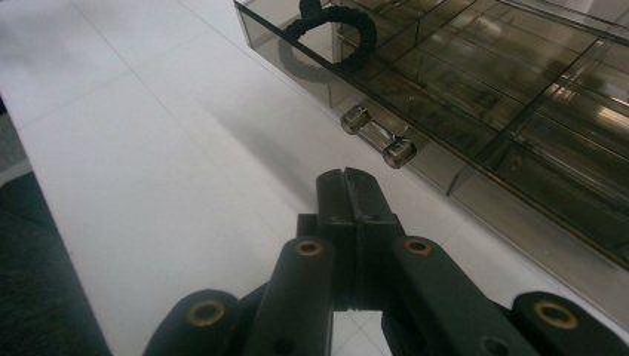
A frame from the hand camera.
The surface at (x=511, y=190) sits 10.5 cm from the camera.
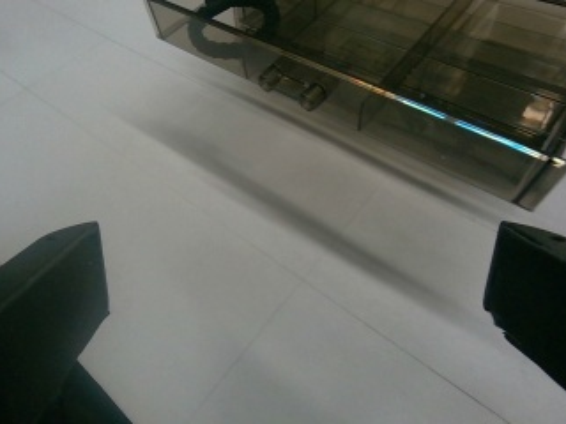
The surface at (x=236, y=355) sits 19.6 cm from the camera.
